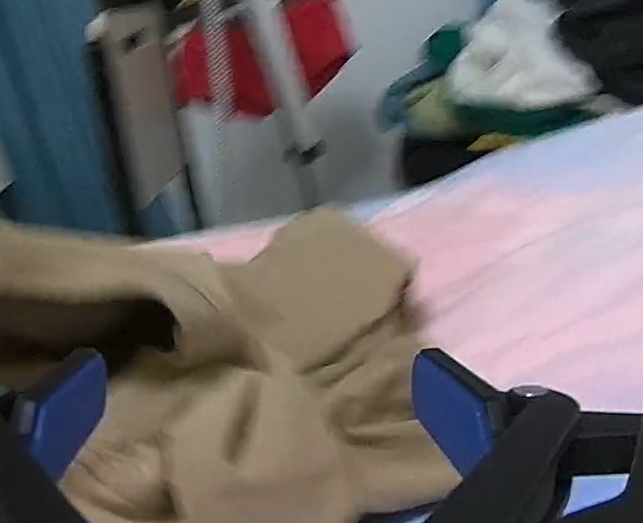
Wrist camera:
Input: Which of these two is further from the camera: the point at 33,91, the point at 546,177?
Output: the point at 33,91
Input: Looking at this photo, what's the depth of the point at 474,181? No need to be exact.
Output: about 0.6 m
Input: What is the distance between the camera and the point at 170,149? No need to be exact.
Output: about 1.4 m
Input: the depth at the point at 554,33? No need to be exact.
Output: about 1.2 m
Input: Is distance camera to the point at 507,342 smaller than 0.2 m? (yes/no)
Output: no
